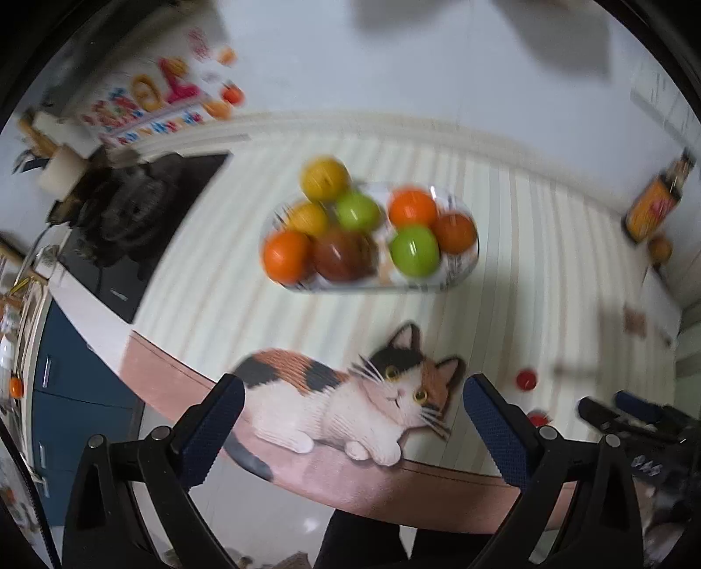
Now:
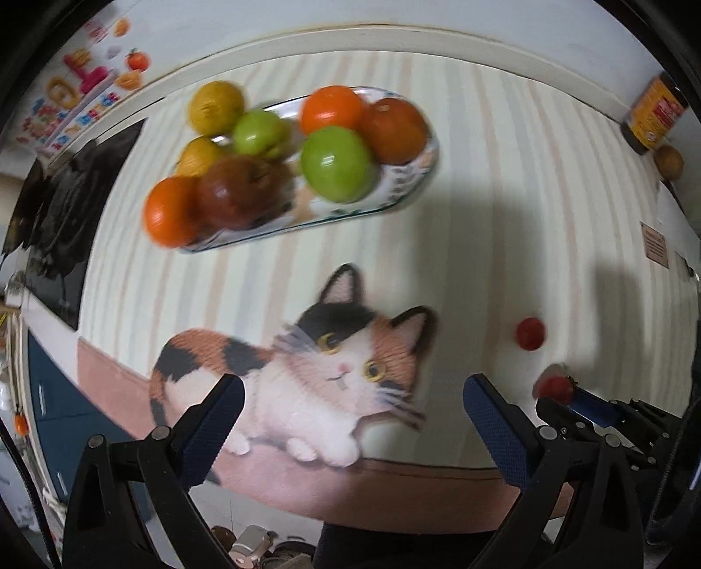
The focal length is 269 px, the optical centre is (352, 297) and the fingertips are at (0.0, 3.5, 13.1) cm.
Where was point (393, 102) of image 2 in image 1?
[459, 214]
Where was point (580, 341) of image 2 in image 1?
[561, 391]
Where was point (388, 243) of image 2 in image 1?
[438, 310]
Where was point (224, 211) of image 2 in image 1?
[336, 269]
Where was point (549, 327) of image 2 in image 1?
[539, 378]
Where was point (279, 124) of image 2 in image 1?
[376, 209]
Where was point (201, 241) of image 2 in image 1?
[302, 284]
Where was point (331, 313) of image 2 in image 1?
[395, 354]
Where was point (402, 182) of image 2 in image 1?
[454, 269]
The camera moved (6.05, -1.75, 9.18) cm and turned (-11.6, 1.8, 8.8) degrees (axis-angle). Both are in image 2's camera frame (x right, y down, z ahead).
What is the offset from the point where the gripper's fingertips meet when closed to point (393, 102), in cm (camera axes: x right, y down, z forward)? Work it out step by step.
In image 1: (459, 214)
Lens distortion: too large to triangulate
Depth by eye ≈ 16.3 cm
Right of the camera ≈ 3.1 cm
Down from the camera ≈ -14.8 cm
Offset = (right, down, depth) − fingertips = (3.1, -14.8, 16.3) − (0.0, 3.5, 13.1) = (3.1, -18.3, 3.2) cm
Is that point where the fingertips would close? no
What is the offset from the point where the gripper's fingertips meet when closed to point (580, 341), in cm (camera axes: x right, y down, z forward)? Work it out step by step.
In image 1: (561, 391)
Lens distortion: too large to triangulate
Depth by eye ≈ 17.8 cm
Right of the camera ≈ 20.9 cm
Down from the camera ≈ 4.1 cm
Offset = (right, down, depth) − fingertips = (20.9, 4.1, 17.8) − (0.0, 3.5, 13.1) = (20.9, 0.6, 4.7) cm
Is that point where the fingertips would close? no
